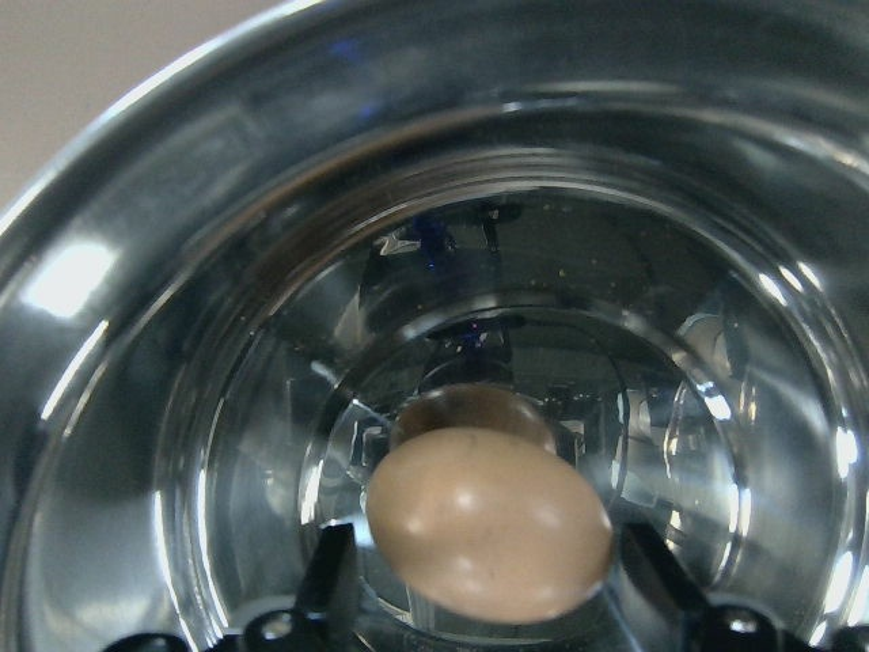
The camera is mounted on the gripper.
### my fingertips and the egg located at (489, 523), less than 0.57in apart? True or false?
false

